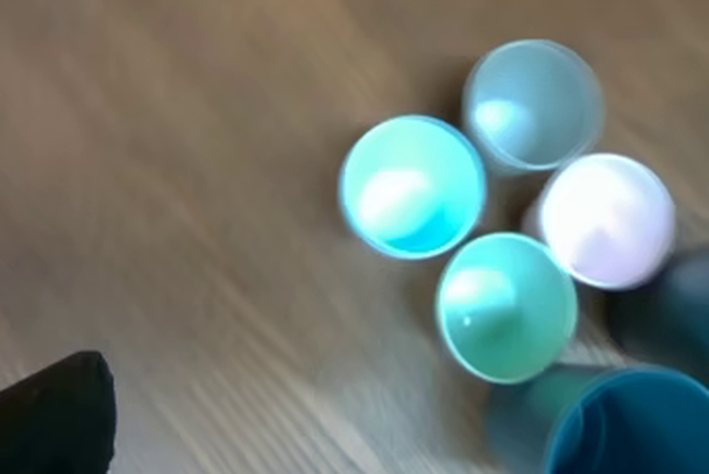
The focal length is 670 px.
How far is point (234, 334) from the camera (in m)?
0.416
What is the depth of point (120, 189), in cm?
42.5
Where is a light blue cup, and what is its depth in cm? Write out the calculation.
Pixel: (414, 174)
Edge pixels: (362, 137), (462, 237)
Size in pixels = sqrt((462 - 362)^2 + (237 - 137)^2) = 141 px
Real size: about 8.0 cm
Distance from the camera = focal length * real size / size in pixels = 670 * 8.0 / 141 = 38.0 cm
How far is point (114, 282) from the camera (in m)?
0.412
